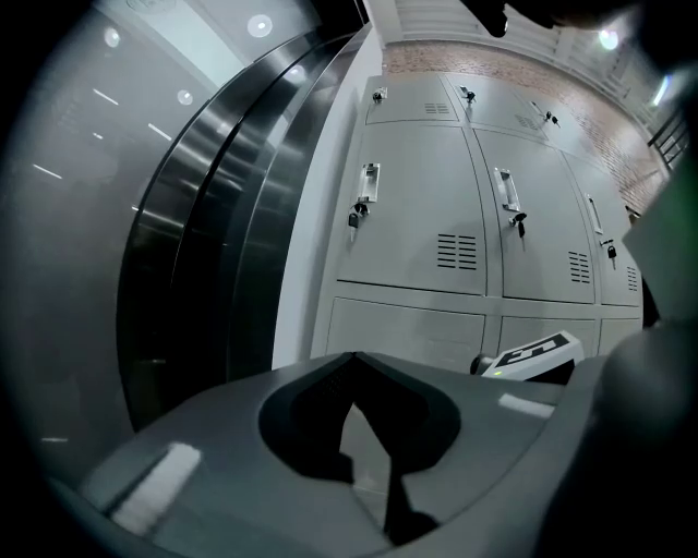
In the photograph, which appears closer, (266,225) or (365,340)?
(266,225)

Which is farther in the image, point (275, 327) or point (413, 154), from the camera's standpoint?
point (413, 154)

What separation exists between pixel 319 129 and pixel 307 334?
393 mm

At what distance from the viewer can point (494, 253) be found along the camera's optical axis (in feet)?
0.732

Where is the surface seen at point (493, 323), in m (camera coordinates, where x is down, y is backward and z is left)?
(0.074, -0.206, -0.227)

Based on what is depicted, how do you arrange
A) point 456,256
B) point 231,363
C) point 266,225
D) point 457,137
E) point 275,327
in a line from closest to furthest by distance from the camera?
1. point 231,363
2. point 266,225
3. point 275,327
4. point 456,256
5. point 457,137

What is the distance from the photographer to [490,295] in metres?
0.216

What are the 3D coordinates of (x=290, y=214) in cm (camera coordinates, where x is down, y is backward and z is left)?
(-9.0, -22.0, 8.4)

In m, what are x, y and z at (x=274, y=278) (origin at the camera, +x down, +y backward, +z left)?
(0.002, -0.203, 0.098)

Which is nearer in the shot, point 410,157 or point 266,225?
point 266,225

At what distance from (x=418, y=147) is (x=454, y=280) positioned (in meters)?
0.306

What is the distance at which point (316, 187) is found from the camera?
11.54 inches

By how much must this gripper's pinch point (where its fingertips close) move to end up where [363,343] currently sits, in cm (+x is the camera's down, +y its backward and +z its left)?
(6.0, -15.5, -1.6)

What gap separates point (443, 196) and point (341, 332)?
12.35 inches

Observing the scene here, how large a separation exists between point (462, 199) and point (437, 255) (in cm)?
12.5

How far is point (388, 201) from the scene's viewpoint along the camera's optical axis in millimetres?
298

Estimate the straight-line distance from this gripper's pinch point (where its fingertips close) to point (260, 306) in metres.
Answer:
0.141

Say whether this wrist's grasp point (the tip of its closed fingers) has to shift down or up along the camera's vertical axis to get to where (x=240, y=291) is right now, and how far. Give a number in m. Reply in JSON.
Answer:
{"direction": "up", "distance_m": 0.037}

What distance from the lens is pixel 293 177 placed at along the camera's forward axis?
0.214 m

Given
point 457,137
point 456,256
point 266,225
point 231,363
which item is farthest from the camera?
point 457,137

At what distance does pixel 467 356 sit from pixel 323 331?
0.247 m

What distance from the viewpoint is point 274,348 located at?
221 millimetres

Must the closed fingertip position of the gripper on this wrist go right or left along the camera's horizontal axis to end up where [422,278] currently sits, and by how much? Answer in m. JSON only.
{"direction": "right", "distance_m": 0.111}

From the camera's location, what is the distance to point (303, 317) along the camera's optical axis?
288 millimetres

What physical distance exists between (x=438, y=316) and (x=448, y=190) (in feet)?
0.773

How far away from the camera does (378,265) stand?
28.2cm

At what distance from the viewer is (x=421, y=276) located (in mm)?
257
